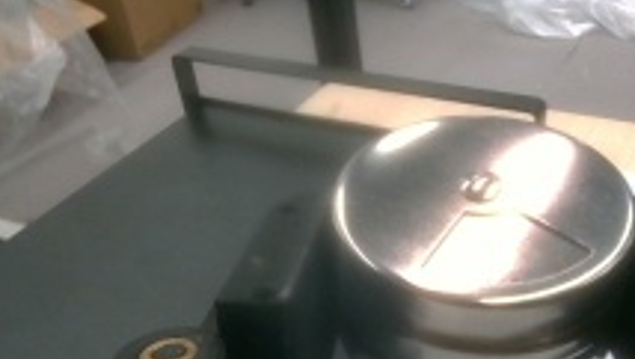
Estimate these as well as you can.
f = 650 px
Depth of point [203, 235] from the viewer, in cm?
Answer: approximately 29.3 cm
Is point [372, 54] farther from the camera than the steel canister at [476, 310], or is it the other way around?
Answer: point [372, 54]
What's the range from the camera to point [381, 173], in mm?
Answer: approximately 78 mm
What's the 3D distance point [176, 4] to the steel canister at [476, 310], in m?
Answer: approximately 2.720 m
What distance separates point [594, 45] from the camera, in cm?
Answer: approximately 217.9 cm
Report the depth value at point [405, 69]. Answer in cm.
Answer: approximately 219.8 cm
